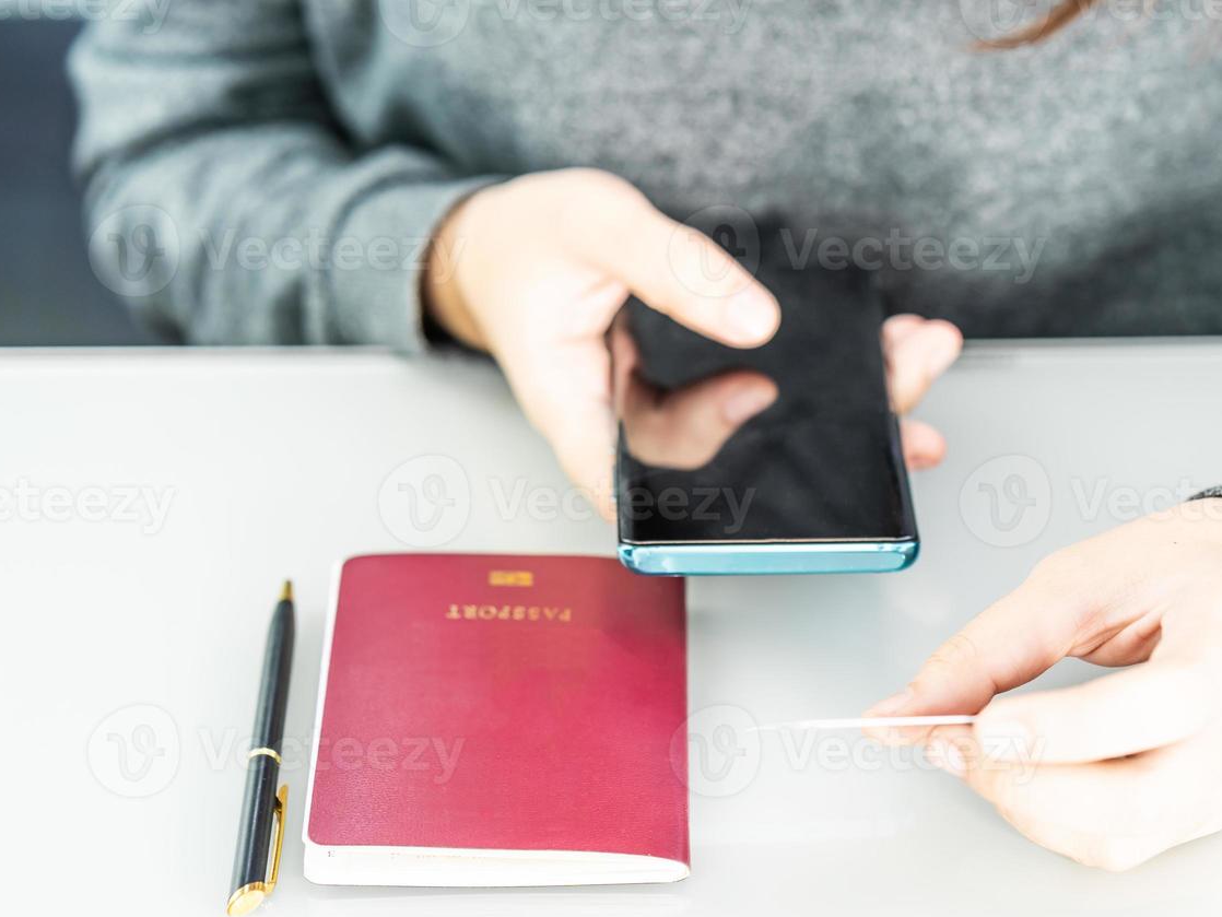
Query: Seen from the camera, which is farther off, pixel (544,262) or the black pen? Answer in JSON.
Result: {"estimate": "pixel (544,262)"}
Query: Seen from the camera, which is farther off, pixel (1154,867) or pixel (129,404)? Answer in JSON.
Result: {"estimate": "pixel (129,404)"}
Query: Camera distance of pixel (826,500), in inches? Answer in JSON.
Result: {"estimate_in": 19.9}
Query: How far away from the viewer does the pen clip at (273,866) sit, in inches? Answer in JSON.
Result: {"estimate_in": 18.2}
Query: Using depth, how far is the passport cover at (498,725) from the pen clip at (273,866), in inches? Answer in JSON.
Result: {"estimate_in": 2.4}
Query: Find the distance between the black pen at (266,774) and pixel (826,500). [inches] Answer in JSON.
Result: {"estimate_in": 6.1}
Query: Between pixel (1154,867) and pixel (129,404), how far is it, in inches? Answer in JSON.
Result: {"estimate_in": 12.7}
